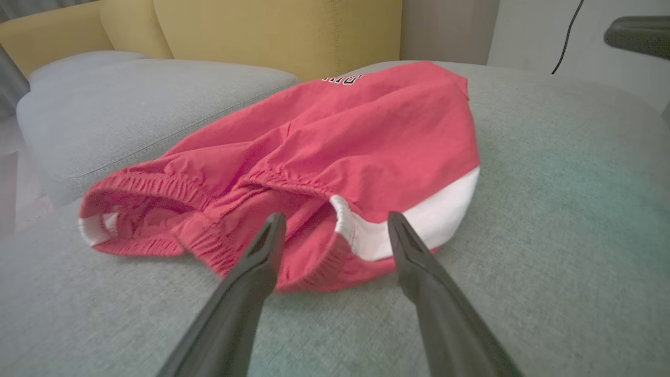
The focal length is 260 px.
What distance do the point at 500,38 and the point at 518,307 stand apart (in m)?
1.004

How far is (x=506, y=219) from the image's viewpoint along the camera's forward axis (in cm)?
16.4

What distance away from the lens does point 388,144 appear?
16.0 cm

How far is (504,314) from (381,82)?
0.588 ft

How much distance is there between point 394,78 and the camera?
0.677ft

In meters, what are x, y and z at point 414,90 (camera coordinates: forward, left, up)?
(0.159, -0.050, 0.068)

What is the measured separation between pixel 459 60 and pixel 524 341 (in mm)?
827

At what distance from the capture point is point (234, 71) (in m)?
0.645

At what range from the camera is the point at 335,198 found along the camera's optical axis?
0.124 m

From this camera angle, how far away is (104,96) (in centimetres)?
58.3

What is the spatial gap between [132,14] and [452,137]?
197.3 cm

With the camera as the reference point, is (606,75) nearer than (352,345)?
No

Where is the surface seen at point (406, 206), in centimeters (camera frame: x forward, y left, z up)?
(14.7, -4.1, -0.3)

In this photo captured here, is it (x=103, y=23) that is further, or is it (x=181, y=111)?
(x=103, y=23)

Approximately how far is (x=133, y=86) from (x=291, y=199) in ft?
2.379

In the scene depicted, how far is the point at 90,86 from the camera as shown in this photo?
701 millimetres

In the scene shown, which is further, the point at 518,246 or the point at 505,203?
the point at 505,203

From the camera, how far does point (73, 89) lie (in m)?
0.715

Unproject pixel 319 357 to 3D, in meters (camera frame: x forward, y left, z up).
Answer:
(0.110, 0.007, -0.069)

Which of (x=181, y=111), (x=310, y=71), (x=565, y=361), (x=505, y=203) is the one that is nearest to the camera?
(x=565, y=361)

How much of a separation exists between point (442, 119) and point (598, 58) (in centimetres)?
93.9

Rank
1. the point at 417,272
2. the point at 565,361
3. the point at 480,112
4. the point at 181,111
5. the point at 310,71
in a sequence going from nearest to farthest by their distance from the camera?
the point at 417,272
the point at 565,361
the point at 480,112
the point at 181,111
the point at 310,71

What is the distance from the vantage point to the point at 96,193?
144mm
